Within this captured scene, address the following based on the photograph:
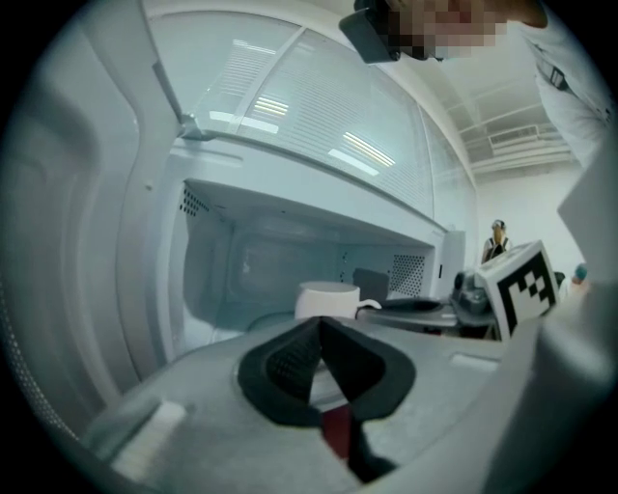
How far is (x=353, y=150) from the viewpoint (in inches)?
22.82

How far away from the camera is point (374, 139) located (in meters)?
0.637

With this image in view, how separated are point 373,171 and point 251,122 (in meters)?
0.562

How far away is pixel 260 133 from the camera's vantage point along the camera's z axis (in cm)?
41.6

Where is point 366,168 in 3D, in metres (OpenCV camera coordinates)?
(0.255, -0.363, 0.608)

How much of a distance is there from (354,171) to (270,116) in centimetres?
40.7

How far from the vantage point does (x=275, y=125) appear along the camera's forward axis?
43.7 centimetres

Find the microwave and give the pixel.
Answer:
(281,256)

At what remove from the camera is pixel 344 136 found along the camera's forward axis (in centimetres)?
55.9

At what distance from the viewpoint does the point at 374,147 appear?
63.4cm

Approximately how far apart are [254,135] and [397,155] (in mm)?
786

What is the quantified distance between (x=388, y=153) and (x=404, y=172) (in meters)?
0.154

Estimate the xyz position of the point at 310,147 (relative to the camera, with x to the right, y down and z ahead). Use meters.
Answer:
(-0.005, -0.380, 0.495)

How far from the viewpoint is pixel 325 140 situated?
1.713 ft

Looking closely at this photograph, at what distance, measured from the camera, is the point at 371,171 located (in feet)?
2.036
